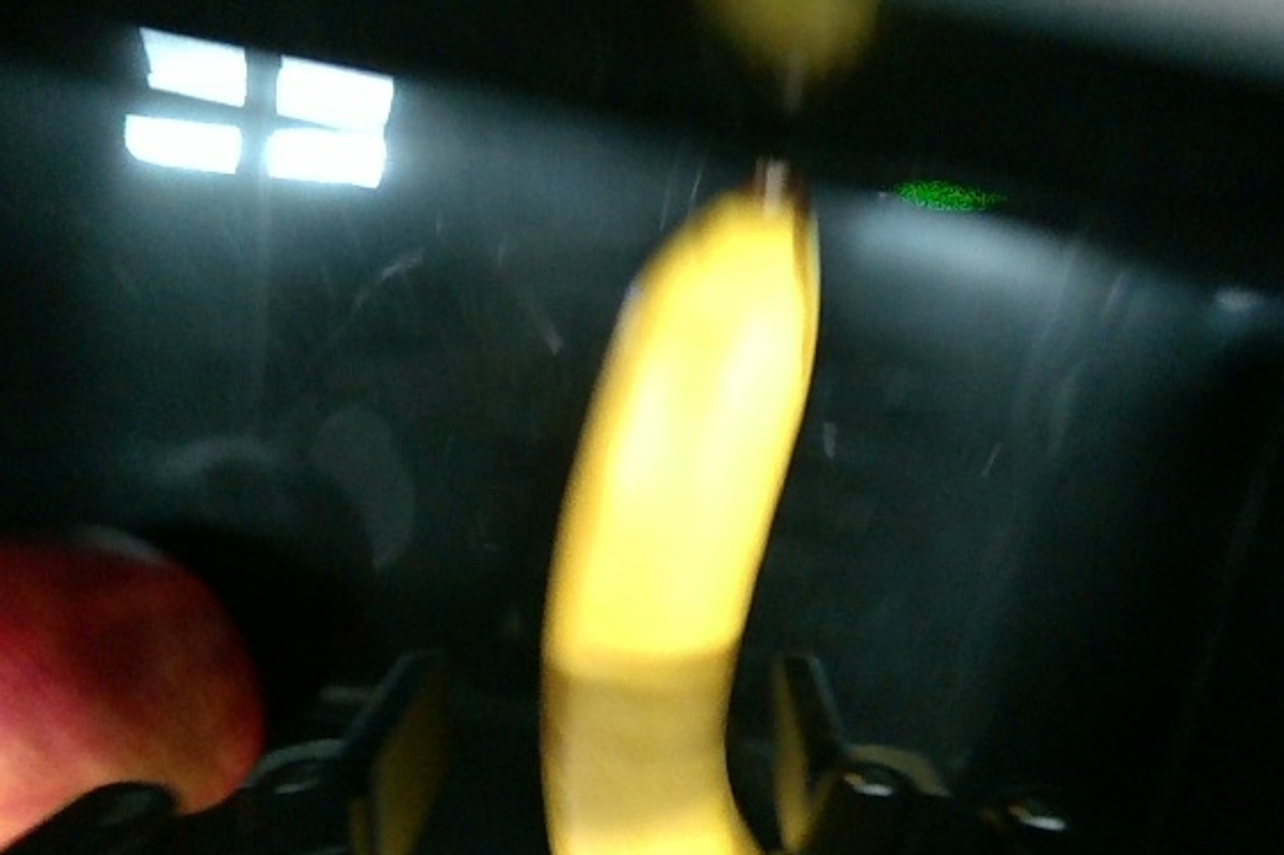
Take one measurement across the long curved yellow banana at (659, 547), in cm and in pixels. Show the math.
Physical span ≈ 3.6 cm
Edges: (556, 537), (761, 558)
Span in pixels = √((761 - 556)² + (558 - 537)²) = 206 px
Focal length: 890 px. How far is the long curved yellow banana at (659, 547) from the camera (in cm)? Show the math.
Depth = focal length × physical span / span in pixels = 890 × 3.6 / 206 = 15.6 cm
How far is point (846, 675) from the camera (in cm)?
19.8
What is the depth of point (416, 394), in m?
0.19
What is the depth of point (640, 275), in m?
0.18
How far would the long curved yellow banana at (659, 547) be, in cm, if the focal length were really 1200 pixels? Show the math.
Depth = focal length × physical span / span in pixels = 1200 × 3.6 / 206 = 21.0 cm
